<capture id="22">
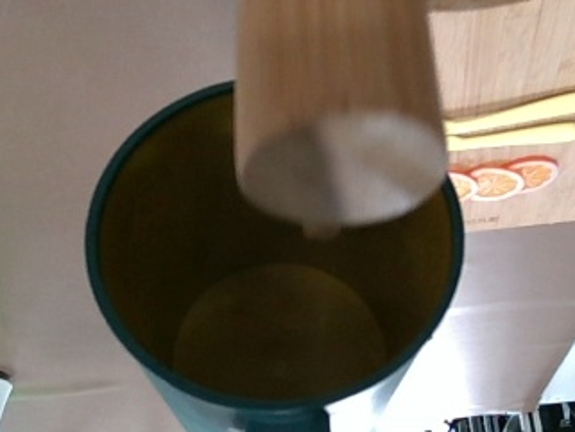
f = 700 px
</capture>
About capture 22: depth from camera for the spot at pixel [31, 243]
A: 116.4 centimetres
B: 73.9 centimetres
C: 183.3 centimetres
B
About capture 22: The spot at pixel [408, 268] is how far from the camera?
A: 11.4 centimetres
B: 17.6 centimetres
B
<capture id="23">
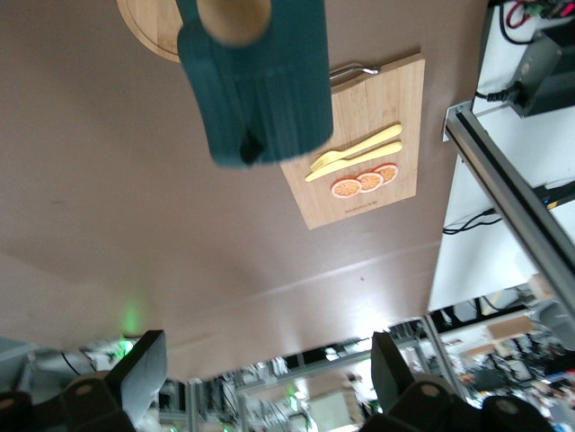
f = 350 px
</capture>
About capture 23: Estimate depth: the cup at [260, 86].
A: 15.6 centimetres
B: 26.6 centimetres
A
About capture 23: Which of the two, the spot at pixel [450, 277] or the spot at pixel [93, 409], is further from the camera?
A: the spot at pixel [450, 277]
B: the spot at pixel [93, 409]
A
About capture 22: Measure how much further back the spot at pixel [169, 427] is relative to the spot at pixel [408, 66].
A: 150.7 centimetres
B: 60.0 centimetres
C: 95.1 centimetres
A
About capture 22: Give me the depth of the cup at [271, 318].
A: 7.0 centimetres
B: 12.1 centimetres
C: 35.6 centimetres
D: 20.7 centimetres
D
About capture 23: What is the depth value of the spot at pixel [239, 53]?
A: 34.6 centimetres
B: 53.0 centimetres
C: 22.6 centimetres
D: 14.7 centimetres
D
